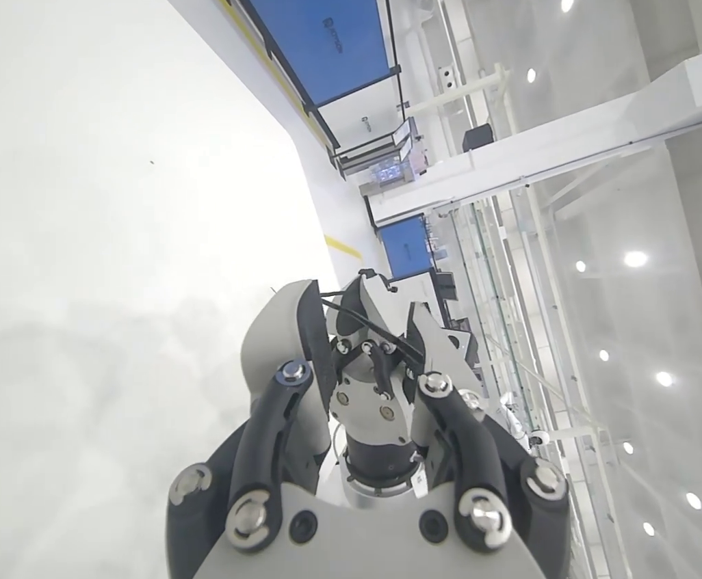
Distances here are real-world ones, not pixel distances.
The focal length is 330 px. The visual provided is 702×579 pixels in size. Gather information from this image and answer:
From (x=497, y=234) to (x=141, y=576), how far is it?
5.044m

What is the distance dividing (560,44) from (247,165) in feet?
12.838

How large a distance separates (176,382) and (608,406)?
486.4 centimetres

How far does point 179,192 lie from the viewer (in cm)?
30.2

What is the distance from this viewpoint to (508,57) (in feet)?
12.258

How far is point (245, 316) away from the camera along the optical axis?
0.349 m

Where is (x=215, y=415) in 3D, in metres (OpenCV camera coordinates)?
(-0.112, 0.105, 0.262)

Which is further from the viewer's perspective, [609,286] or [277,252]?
[609,286]

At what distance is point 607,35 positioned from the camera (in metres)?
2.445

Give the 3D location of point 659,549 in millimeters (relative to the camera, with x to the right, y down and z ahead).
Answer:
(3553, 2981, 3067)

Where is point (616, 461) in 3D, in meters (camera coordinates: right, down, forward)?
(3.324, 2.149, 3.615)

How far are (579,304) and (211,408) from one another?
178.40 inches

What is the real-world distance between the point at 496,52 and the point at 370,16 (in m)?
2.663

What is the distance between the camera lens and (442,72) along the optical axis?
13.021 feet

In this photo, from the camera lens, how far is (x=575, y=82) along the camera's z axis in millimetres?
2893

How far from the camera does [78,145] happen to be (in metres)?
0.215

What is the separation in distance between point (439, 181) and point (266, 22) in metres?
1.958

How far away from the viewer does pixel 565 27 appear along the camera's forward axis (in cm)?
283.0

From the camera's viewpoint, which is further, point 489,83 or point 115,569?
point 489,83

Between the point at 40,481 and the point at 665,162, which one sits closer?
the point at 40,481

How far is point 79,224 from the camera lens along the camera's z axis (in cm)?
20.2

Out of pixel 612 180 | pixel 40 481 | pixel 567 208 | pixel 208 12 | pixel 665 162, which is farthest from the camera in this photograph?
pixel 567 208

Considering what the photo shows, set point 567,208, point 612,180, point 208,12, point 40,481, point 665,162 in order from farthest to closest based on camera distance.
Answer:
point 567,208 → point 612,180 → point 665,162 → point 208,12 → point 40,481
